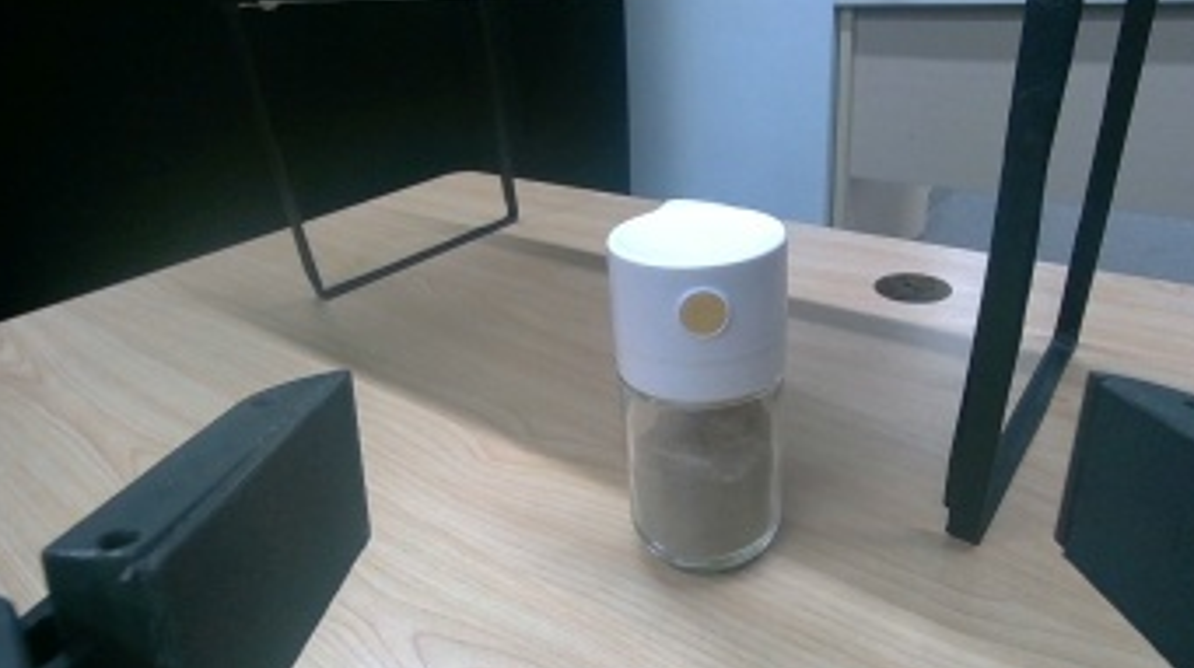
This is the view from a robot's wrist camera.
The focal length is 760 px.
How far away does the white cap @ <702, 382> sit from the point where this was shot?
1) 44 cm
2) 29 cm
2) 29 cm
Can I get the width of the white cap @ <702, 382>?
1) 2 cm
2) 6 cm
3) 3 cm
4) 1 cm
2) 6 cm
